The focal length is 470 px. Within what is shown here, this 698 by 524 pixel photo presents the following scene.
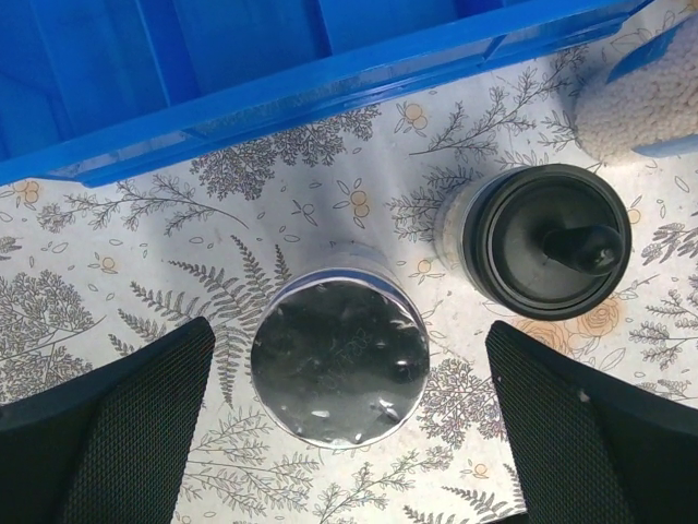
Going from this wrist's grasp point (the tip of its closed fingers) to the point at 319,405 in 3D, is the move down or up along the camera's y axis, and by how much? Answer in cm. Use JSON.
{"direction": "down", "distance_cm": 2.5}

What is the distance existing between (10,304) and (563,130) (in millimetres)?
364

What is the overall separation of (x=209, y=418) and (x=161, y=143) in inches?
6.91

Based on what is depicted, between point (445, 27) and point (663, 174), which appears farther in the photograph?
point (663, 174)

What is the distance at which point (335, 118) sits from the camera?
28.4 centimetres

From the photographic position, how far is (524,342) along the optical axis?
11.9 centimetres

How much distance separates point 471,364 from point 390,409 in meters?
0.17

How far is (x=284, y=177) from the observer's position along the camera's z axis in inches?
11.38

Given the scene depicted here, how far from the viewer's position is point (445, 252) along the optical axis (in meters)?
0.25

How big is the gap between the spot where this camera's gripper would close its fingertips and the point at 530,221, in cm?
8.2

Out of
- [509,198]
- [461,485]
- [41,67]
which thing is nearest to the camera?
[509,198]

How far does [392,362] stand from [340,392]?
0.02 m

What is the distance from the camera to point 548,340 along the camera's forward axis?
294 millimetres

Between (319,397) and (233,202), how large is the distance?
176mm

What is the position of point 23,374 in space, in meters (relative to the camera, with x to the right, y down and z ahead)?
(-0.213, 0.074, 0.307)

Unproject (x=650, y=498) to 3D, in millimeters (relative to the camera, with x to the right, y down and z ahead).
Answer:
(44, 34, 66)

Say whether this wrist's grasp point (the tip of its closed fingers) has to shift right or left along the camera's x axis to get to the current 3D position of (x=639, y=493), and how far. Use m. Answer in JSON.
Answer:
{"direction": "right", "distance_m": 0.043}

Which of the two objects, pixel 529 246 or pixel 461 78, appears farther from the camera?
pixel 461 78

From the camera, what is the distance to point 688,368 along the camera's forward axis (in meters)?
0.29

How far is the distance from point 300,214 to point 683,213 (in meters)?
0.24

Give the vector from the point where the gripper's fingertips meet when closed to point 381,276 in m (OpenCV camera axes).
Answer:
(0.010, -0.015, 0.004)

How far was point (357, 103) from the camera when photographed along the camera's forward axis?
0.28 metres

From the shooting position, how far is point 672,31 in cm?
19.7

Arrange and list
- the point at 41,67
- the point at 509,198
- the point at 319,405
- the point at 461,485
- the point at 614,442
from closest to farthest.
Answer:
the point at 614,442 < the point at 319,405 < the point at 509,198 < the point at 41,67 < the point at 461,485

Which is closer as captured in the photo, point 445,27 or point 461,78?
point 445,27

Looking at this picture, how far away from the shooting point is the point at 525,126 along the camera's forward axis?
0.923 feet

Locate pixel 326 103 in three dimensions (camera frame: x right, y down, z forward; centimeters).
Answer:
(-1.2, -8.4, 25.0)
